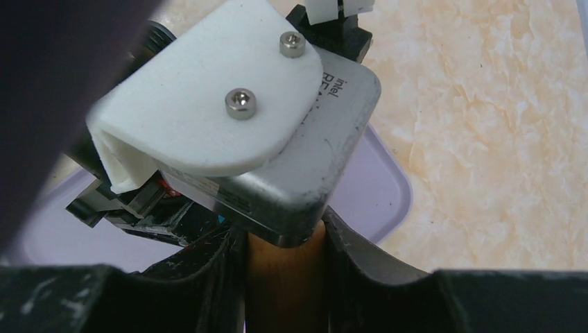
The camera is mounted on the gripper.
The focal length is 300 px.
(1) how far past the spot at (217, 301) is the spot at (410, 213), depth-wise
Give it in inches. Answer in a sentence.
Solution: The depth of the spot at (410, 213) exceeds that of the spot at (217, 301) by 9.3 in.
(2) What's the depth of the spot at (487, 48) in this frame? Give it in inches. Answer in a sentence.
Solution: The estimated depth of the spot at (487, 48) from the camera is 12.5 in.
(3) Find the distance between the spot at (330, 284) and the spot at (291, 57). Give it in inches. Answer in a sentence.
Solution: The vector from the spot at (330, 284) to the spot at (291, 57) has a length of 3.0 in.
